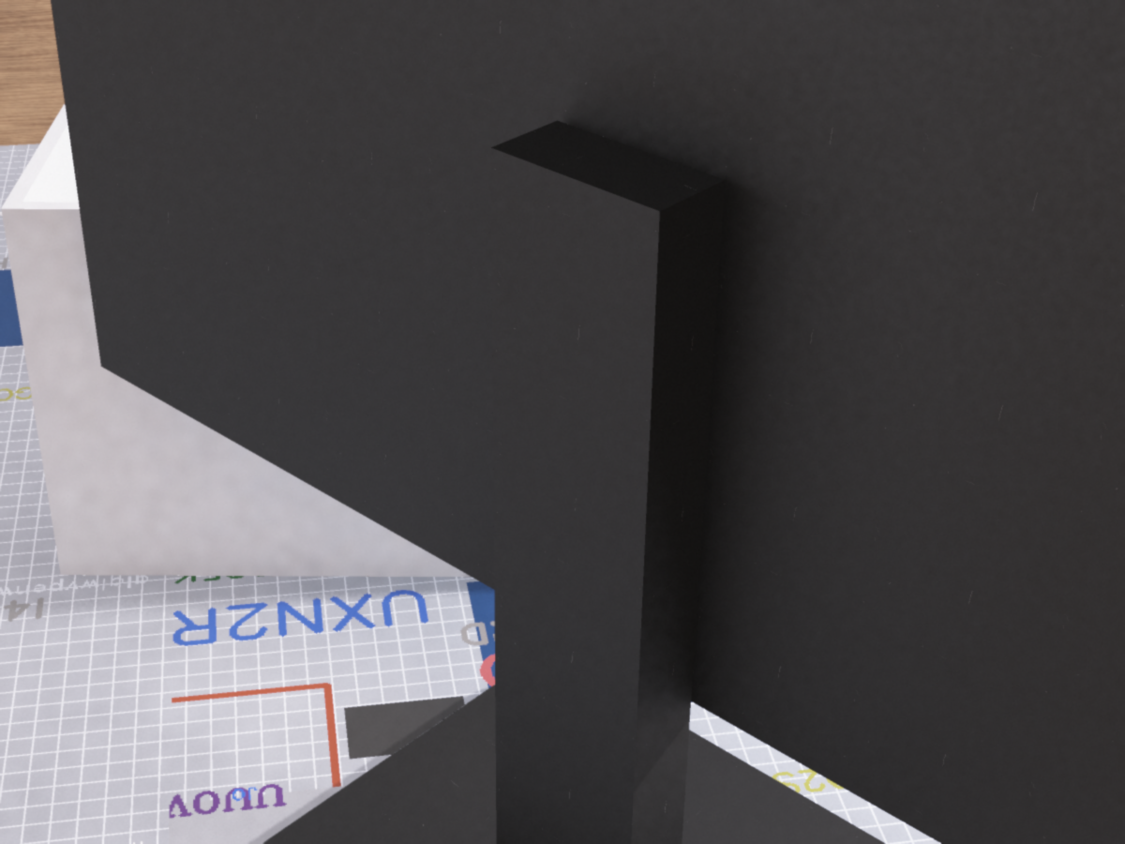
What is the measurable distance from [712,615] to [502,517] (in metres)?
0.065

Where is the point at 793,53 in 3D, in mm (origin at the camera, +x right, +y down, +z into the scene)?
(53, -84, 414)

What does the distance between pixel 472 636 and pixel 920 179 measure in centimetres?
38.0

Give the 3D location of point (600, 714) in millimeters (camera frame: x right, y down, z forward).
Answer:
(11, 83, 516)

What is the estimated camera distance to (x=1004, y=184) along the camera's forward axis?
0.389 metres

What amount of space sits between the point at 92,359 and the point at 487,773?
22.7 centimetres

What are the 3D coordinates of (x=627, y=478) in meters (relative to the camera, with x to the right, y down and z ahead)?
(0.017, 0.015, 0.469)

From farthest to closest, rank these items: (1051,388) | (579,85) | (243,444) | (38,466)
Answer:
(38,466) → (243,444) → (579,85) → (1051,388)

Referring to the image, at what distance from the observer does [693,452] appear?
476 mm

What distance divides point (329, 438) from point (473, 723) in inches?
5.37

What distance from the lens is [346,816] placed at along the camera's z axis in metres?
0.633

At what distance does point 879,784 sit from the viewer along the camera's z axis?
488 mm

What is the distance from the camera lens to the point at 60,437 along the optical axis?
0.732 meters

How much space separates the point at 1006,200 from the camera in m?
0.390

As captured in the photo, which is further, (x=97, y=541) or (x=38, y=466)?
(x=38, y=466)

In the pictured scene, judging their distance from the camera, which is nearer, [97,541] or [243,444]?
[243,444]

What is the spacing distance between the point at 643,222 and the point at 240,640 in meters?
0.364

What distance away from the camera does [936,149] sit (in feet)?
1.304

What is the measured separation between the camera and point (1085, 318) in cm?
38.8

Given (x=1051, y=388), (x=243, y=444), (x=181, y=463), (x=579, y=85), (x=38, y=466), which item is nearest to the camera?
(x=1051, y=388)

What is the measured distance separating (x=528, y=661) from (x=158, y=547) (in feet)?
0.924

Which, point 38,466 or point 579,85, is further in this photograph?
point 38,466

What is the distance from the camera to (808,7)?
0.406m
